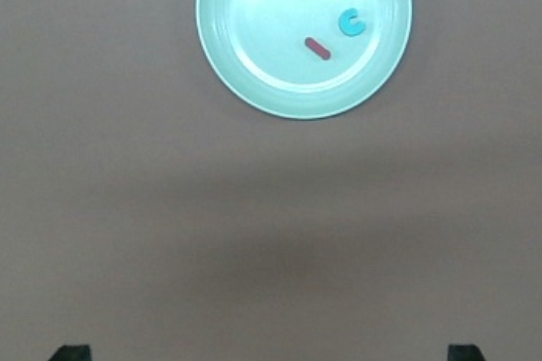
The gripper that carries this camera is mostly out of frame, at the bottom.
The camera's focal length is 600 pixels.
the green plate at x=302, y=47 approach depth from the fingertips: 420 mm
